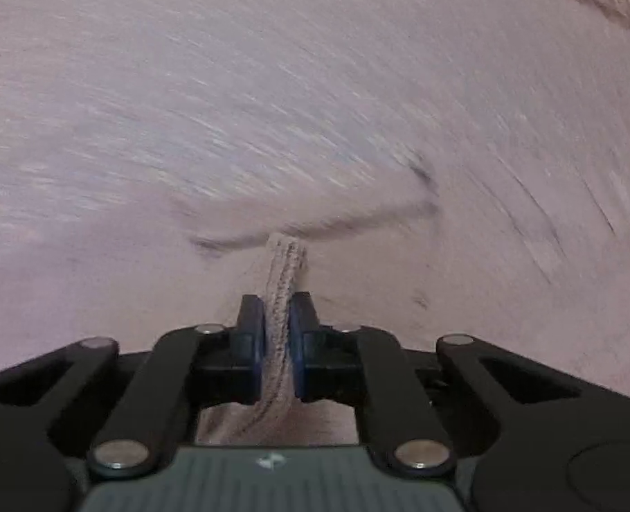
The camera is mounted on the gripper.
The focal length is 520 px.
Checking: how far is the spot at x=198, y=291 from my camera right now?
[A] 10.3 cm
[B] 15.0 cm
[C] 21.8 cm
C
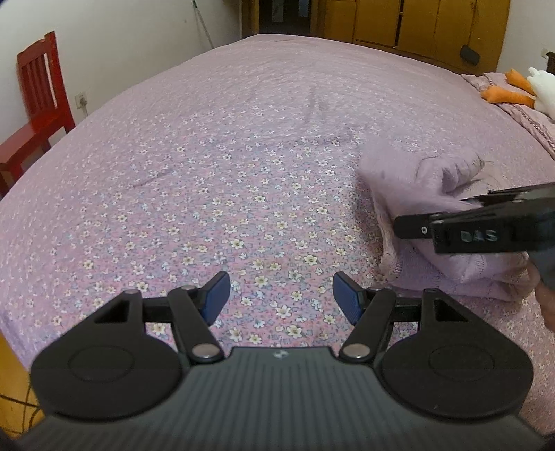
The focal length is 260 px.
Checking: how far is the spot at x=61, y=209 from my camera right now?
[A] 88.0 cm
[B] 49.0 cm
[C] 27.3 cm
C
